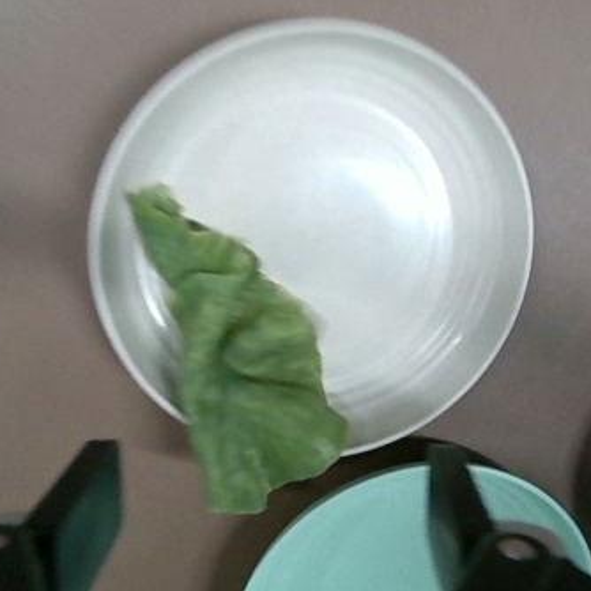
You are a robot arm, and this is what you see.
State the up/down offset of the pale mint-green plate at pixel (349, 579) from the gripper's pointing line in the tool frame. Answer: down 139 mm
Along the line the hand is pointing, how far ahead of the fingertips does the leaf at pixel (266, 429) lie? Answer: 137 mm
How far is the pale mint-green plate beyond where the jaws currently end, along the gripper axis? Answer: 187 mm
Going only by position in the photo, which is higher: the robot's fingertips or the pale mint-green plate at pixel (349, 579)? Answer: the robot's fingertips
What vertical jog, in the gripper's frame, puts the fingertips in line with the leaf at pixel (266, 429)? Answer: down 37 mm
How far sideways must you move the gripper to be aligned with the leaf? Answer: left 12 mm
